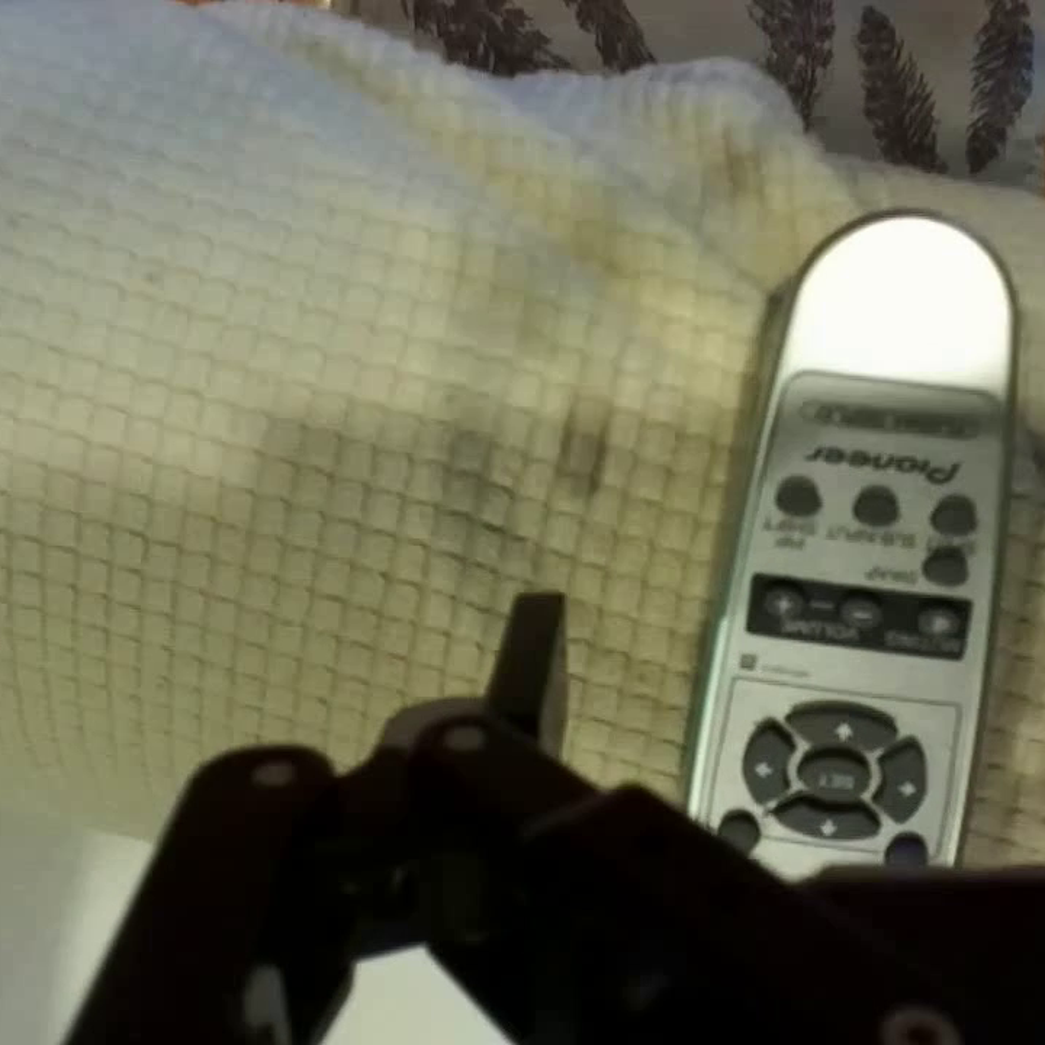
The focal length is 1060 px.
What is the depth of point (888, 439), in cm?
17.0
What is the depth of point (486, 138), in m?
0.205
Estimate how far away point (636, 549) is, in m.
0.193
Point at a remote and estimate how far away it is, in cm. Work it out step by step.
Location: (836, 720)
Edge pixels: (730, 523), (997, 570)
Size in the image = sqrt((997 - 730)^2 + (570 - 523)^2) = 271 px
Physical size: about 4.3 cm
Depth = focal length * physical size / size in the image = 1060 * 4.3 / 271 = 16.8 cm
